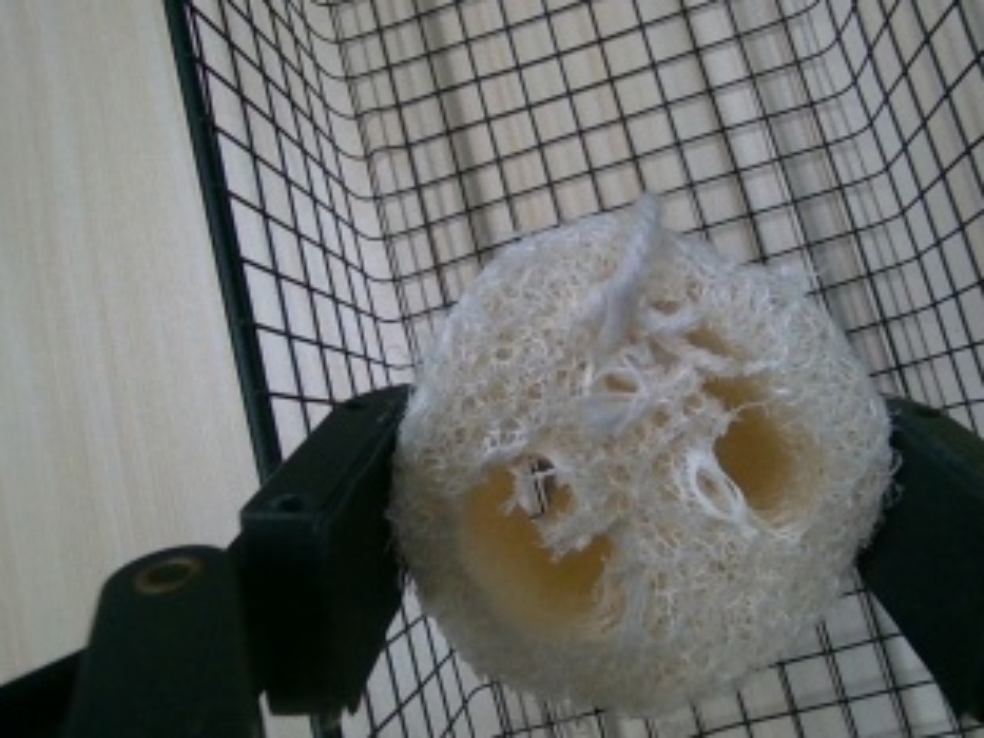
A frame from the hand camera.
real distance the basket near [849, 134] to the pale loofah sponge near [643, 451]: 15.9 cm.
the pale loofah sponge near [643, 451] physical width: 4.9 cm.
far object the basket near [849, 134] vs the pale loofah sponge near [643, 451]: The basket.
